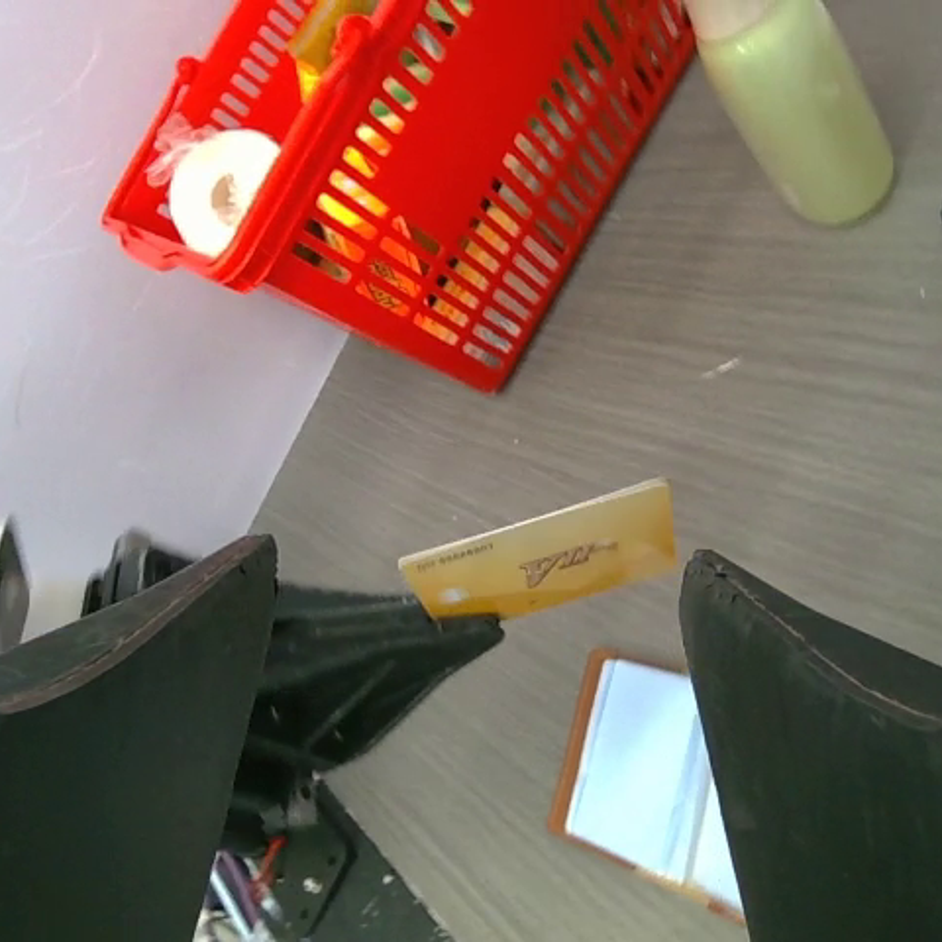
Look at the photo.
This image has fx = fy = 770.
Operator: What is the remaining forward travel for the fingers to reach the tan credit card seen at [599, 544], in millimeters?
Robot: The tan credit card seen at [599, 544] is 56 millimeters ahead.
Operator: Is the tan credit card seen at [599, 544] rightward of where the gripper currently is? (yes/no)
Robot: yes
